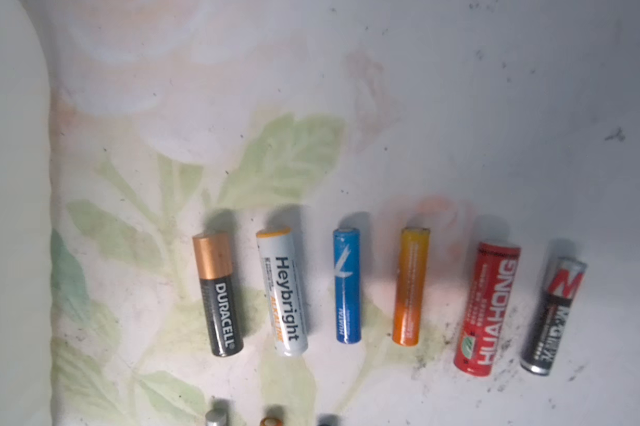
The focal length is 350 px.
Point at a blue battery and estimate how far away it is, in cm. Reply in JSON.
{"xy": [344, 236], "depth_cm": 13.1}
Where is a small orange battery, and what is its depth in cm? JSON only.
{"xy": [414, 251], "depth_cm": 13.0}
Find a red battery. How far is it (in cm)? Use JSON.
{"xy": [497, 260], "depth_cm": 12.4}
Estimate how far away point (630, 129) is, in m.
0.119
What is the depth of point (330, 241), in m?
0.142
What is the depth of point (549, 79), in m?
0.119
